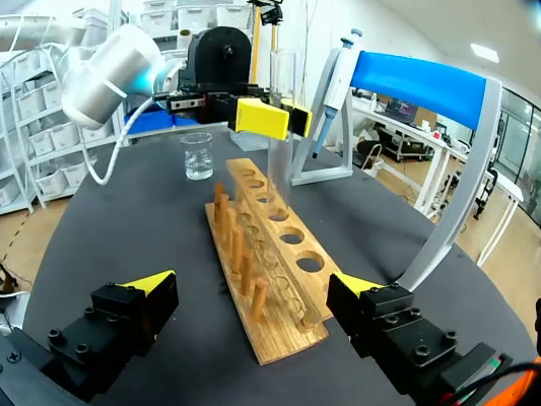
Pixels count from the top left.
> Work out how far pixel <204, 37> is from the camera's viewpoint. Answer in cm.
15.9 cm
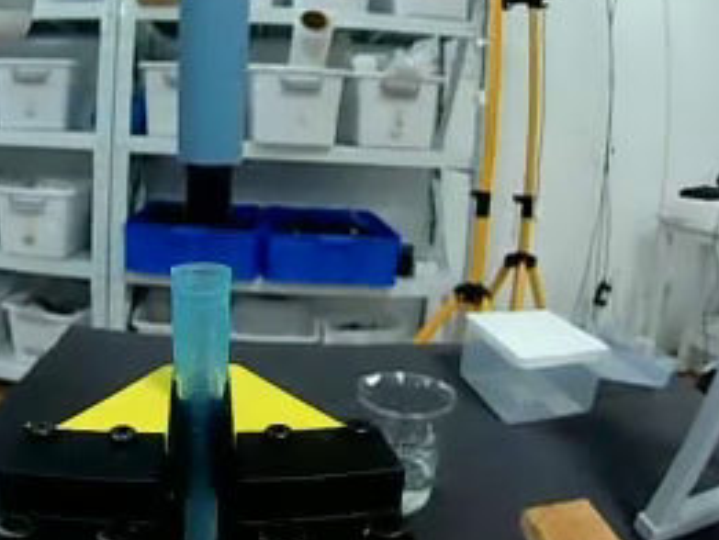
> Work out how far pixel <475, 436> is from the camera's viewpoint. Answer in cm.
48.3 cm
